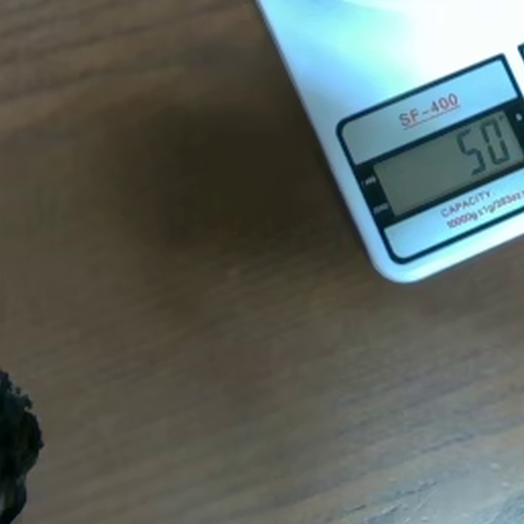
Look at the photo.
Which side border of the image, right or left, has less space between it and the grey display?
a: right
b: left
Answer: a
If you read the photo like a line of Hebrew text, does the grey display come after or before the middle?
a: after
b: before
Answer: b
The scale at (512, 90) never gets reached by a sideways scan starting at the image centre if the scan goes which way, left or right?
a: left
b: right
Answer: a
